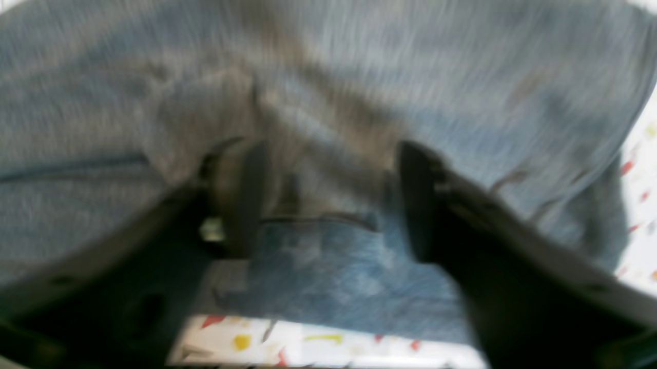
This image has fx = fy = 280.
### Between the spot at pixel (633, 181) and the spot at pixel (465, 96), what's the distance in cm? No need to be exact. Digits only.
15

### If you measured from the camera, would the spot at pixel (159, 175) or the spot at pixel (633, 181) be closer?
spot at pixel (159, 175)

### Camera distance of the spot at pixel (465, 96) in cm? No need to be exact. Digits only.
15

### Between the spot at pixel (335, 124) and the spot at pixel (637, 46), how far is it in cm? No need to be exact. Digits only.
20

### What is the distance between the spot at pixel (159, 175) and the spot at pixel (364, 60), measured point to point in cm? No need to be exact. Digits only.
13

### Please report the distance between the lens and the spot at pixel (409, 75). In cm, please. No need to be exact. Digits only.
15

